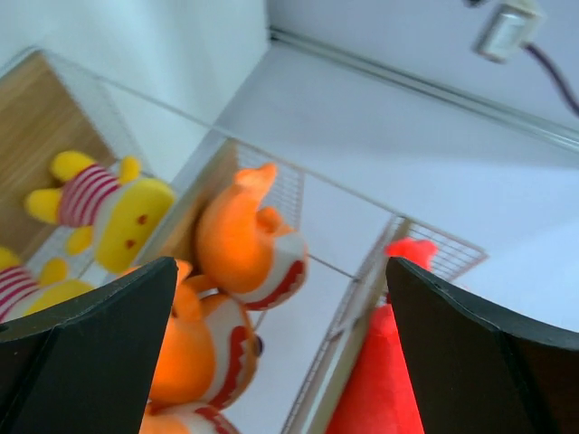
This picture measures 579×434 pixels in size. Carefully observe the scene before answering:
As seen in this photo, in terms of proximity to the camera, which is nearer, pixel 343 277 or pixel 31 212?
pixel 31 212

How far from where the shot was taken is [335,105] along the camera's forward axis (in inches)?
32.77

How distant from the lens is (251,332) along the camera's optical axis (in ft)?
1.238

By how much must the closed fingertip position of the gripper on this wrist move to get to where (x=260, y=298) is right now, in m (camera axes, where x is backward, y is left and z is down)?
(-0.221, 0.027, 0.062)

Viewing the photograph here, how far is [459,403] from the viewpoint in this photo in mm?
89

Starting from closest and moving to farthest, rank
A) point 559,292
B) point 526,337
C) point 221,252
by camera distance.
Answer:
point 526,337
point 221,252
point 559,292

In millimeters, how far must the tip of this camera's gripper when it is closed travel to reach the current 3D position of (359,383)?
145

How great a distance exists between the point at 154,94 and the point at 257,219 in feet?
1.170

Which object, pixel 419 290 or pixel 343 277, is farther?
pixel 343 277

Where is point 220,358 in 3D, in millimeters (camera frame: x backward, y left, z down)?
(-318, 62, 125)

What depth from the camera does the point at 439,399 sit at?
101 millimetres

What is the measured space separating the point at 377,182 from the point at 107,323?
0.710 metres

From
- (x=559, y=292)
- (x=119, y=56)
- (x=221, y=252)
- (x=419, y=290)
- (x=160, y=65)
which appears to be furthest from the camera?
(x=559, y=292)

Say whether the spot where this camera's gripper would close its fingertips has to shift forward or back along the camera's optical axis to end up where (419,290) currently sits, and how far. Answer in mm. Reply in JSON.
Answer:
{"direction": "back", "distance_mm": 33}

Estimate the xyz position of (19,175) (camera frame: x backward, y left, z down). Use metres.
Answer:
(-0.398, 0.307, -0.050)

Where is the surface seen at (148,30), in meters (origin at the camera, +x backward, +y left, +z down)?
(-0.498, 0.199, -0.269)

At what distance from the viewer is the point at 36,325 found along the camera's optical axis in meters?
0.081

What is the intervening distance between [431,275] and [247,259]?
0.708ft

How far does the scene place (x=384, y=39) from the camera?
2.507 ft

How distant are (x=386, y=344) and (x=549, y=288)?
60.0 centimetres

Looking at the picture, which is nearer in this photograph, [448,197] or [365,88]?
[448,197]

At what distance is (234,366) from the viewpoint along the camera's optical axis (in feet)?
1.098

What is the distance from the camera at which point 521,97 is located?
2.391ft

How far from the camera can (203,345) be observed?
306 mm

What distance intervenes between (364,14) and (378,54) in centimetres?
9.7

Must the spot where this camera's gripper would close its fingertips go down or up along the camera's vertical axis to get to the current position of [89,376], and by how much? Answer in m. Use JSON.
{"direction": "down", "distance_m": 0.018}

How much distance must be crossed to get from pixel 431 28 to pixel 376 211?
37.9 cm
